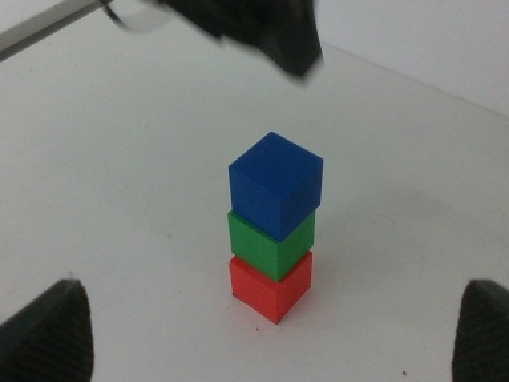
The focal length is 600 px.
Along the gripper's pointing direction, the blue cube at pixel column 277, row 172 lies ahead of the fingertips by 291mm.
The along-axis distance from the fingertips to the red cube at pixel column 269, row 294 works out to 320mm.
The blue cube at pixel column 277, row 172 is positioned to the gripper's right.
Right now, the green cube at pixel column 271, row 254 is 336mm from the gripper tips.
